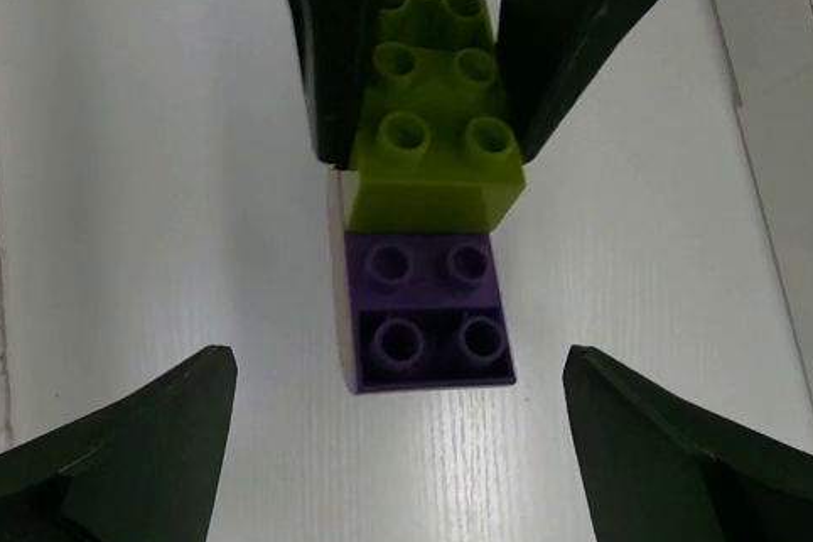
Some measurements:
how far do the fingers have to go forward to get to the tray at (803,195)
About 13.0 cm.
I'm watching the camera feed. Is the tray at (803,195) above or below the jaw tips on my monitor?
Above.
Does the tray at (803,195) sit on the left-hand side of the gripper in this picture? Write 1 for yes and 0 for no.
0
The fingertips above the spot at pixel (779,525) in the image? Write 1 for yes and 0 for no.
1.
